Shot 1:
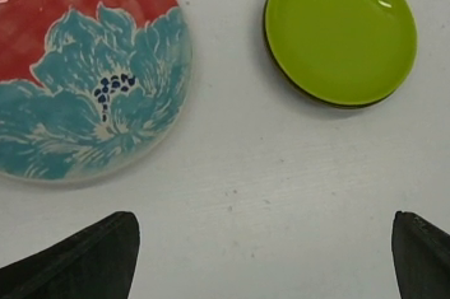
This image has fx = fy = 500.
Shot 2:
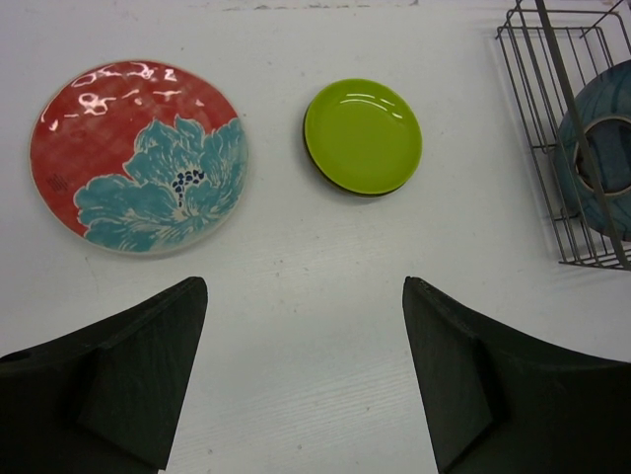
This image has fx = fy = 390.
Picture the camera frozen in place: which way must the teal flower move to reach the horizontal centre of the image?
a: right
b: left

a

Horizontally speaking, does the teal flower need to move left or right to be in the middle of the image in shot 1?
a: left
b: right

b

